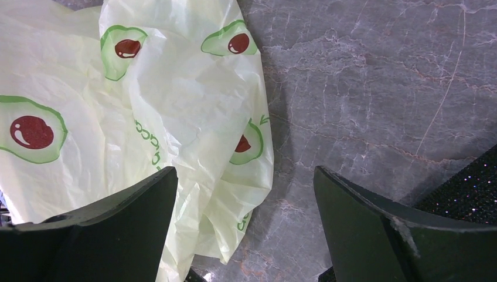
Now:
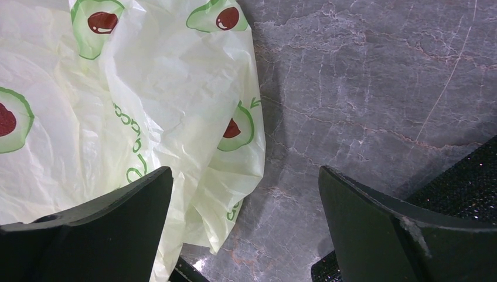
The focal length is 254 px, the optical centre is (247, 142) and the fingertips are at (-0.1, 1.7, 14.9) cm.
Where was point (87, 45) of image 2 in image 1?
[112, 68]
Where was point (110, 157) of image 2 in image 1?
[130, 169]
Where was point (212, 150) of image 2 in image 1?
[224, 163]
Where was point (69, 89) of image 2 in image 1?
[96, 106]
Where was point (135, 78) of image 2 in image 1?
[156, 97]
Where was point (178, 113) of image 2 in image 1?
[194, 129]
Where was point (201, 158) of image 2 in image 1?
[215, 171]
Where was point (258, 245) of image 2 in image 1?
[266, 256]
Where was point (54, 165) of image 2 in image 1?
[81, 176]
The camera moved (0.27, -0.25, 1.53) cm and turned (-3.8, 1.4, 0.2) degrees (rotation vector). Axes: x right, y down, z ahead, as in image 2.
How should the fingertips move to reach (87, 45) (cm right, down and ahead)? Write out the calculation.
Match in image 1: (112, 68)
Lens distortion: small
Corrected for the turn = (112, 68) rotated by (3.8, -1.4, -0.2) degrees = (101, 49)
Parallax in x = 101 − 87 = 14 px
Pixels from centre = 101 − 247 = -146 px
Depth = (focal length × move right − pixels from centre × move ahead) ÷ parallax = (254 × 0.27 − (-146) × 1.53) ÷ 14 = (68.58 − (-223.38)) ÷ 14 = 291.96 ÷ 14 = 20.9 cm
Right of the camera = (x − centre x) × depth ÷ focal length = (87 − 247) × 20.9 ÷ 254 = -13.2 cm
Down from the camera = (y − centre y) × depth ÷ focal length = (45 − 142) × 20.9 ÷ 254 = -8.0 cm
Offset = (right, down, depth) − fingertips = (-13.2, -8.0, 20.9) − (-0.1, 1.7, 14.9) = (-13.1, -9.7, 6.0) cm
Between the fingers? no
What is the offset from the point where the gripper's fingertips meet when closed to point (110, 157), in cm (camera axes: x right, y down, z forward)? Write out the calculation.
Match in image 1: (130, 169)
Lens distortion: small
Corrected for the turn = (130, 169) rotated by (3.8, -1.4, -0.2) degrees = (123, 153)
Parallax in x = 123 − 110 = 13 px
Pixels from centre = 123 − 247 = -124 px
Depth = (focal length × move right − pixels from centre × move ahead) ÷ parallax = (254 × 0.27 − (-124) × 1.53) ÷ 13 = (68.58 − (-189.72)) ÷ 13 = 258.3 ÷ 13 = 19.9 cm
Right of the camera = (x − centre x) × depth ÷ focal length = (110 − 247) × 19.9 ÷ 254 = -10.7 cm
Down from the camera = (y − centre y) × depth ÷ focal length = (157 − 142) × 19.9 ÷ 254 = 1.2 cm
Offset = (right, down, depth) − fingertips = (-10.7, 1.2, 19.9) − (-0.1, 1.7, 14.9) = (-10.6, -0.5, 5.0) cm
Between the fingers? no
